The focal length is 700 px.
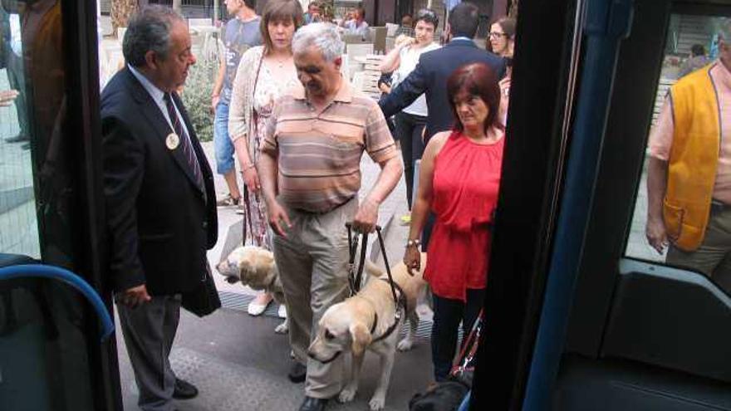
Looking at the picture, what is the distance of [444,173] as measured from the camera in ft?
9.70

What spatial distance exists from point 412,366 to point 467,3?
8.24 feet

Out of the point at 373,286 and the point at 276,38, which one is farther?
the point at 276,38

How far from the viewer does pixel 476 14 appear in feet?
15.3

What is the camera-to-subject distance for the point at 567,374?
52.8 inches

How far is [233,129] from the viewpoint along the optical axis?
4133 millimetres

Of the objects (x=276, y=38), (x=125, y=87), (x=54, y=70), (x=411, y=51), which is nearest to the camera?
(x=54, y=70)

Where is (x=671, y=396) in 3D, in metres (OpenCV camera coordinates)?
(0.56, 0.35, 1.28)

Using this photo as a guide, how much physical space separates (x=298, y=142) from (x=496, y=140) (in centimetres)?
87

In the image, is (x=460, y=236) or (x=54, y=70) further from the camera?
(x=460, y=236)

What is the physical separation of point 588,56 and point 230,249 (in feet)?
14.3

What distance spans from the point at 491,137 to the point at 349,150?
0.64 m

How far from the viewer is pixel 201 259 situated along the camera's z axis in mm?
3020

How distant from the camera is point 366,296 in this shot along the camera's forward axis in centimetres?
323

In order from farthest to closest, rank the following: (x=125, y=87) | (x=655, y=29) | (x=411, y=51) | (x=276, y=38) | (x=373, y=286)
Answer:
(x=411, y=51) > (x=276, y=38) > (x=373, y=286) > (x=125, y=87) > (x=655, y=29)

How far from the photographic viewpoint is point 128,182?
2.62 m

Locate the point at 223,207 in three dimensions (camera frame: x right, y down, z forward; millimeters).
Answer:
(-1287, 23, 6324)

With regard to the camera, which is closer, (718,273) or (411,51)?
(718,273)

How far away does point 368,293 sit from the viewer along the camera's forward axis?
3.26m

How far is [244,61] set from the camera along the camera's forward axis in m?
4.11

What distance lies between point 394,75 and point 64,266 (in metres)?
5.07

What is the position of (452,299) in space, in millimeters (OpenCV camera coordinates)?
(394, 426, 3156)

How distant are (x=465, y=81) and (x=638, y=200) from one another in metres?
1.76
